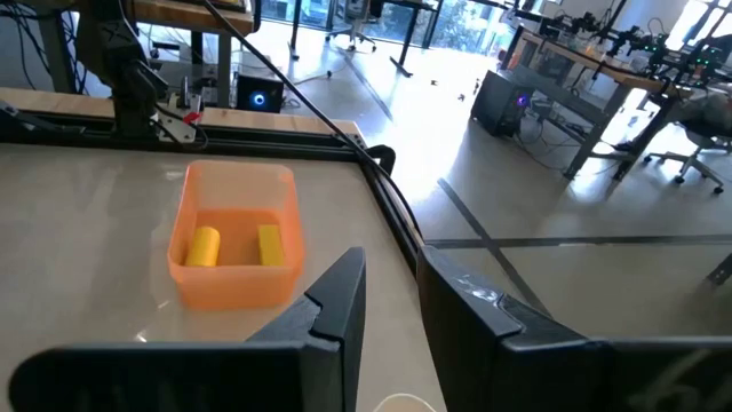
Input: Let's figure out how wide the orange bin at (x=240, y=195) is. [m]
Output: 0.127
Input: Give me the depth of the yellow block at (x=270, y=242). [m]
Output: 0.434
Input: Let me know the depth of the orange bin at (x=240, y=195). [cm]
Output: 48.4
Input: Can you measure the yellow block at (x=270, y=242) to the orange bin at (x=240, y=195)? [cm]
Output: 9.1
